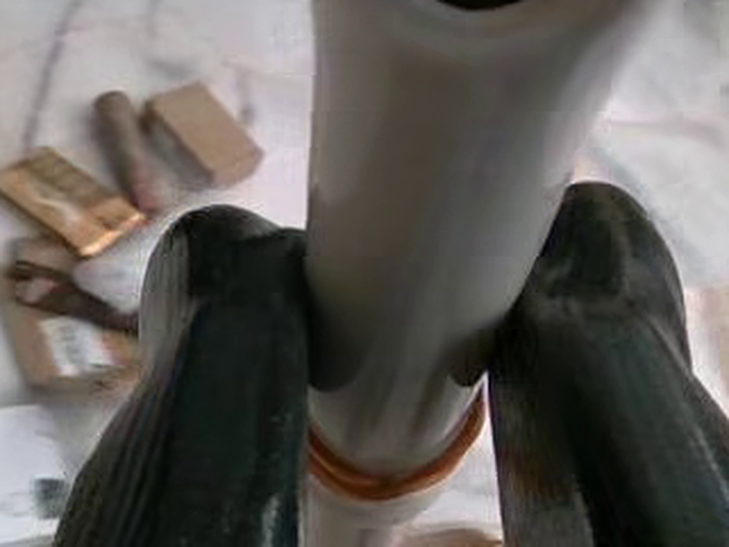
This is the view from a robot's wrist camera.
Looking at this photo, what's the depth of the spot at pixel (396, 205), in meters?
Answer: approx. 0.071 m
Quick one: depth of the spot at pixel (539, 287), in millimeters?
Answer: approx. 85 mm
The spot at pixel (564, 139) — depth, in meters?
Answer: approx. 0.068 m
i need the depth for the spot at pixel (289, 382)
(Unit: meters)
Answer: approx. 0.067 m
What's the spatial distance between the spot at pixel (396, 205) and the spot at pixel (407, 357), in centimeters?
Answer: approx. 2.0 cm
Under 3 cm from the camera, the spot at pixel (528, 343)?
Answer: no
